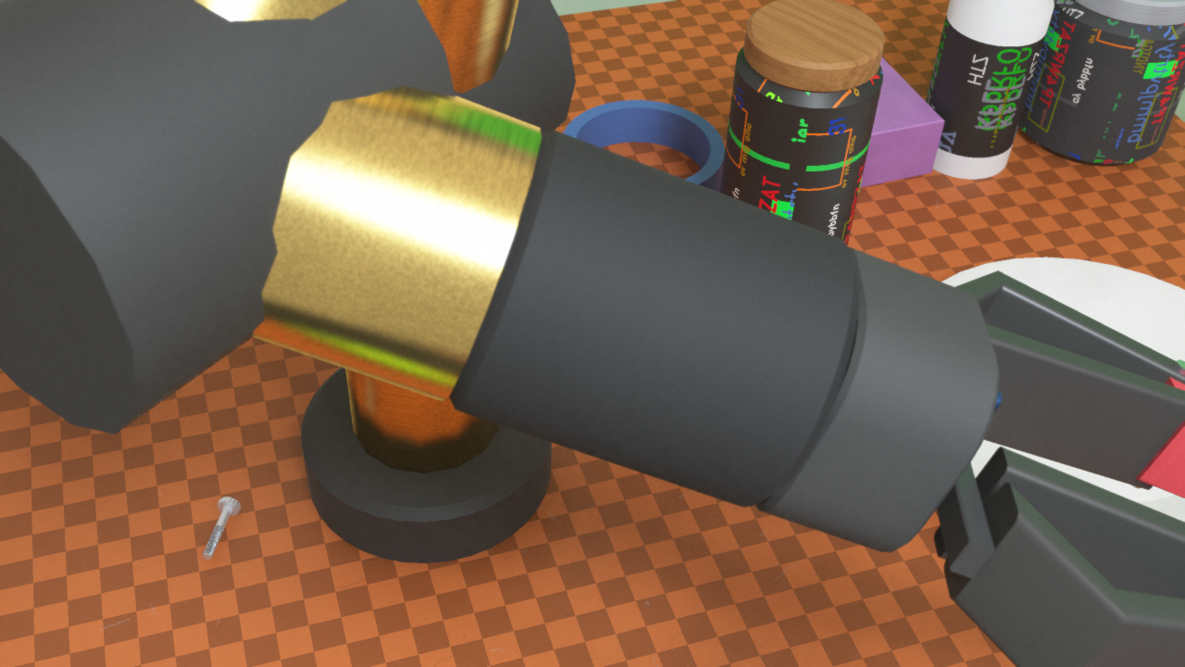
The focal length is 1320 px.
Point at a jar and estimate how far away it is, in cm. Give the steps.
Pixel: (804, 111)
Opposite edges: (731, 100), (871, 129)
Size in the image = sqrt((871 - 731)^2 + (129 - 100)^2) = 143 px
True size ≈ 6.6 cm
Depth = focal length * true size / size in the image = 1320 * 6.6 / 143 = 60.9 cm
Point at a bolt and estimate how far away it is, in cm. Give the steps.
Pixel: (226, 511)
Opposite edges: (203, 556), (232, 498)
Size in the image = sqrt((232 - 203)^2 + (556 - 498)^2) = 65 px
True size ≈ 2.9 cm
Depth = focal length * true size / size in the image = 1320 * 2.9 / 65 = 58.9 cm
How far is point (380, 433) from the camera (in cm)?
53.5
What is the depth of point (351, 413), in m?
0.553
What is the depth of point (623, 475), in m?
0.594
